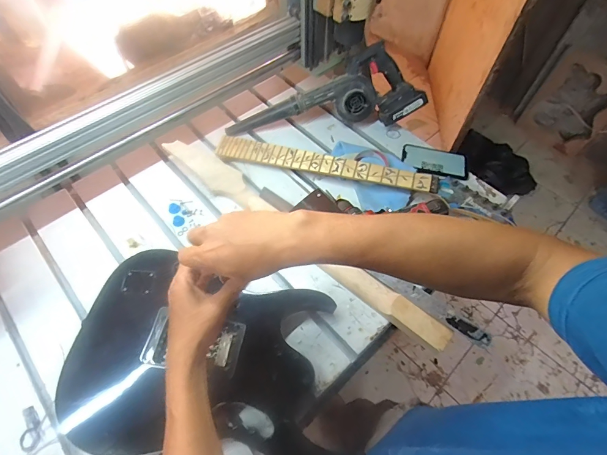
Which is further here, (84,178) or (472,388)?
(472,388)

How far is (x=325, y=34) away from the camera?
31.31 inches

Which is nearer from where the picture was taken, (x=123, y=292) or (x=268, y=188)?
(x=123, y=292)

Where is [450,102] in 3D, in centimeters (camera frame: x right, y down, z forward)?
(76.7, -65.5, 182.0)

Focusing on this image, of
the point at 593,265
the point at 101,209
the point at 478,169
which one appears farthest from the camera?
the point at 478,169

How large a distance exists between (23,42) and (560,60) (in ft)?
7.347

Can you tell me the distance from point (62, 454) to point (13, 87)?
869 mm

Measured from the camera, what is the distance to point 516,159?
1.726 m

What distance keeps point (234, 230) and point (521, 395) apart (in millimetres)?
1374

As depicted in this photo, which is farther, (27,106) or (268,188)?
(27,106)

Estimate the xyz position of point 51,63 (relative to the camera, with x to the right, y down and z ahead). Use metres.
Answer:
(-0.755, -0.490, 1.042)

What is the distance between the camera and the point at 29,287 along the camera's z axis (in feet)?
2.147

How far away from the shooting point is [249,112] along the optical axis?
0.907 meters

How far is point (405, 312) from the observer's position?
604mm

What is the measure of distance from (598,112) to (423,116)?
809mm

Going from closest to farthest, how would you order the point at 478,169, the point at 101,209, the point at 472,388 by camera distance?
the point at 101,209 < the point at 472,388 < the point at 478,169

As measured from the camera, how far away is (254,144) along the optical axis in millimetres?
806

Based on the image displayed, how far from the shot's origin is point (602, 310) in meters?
0.246

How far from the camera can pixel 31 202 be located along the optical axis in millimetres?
759

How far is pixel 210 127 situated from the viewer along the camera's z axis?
2.857ft

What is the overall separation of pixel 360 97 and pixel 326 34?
0.160 meters

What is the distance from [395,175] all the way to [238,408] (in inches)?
20.99

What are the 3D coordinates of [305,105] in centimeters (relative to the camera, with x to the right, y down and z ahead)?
(0.5, -28.5, 81.3)
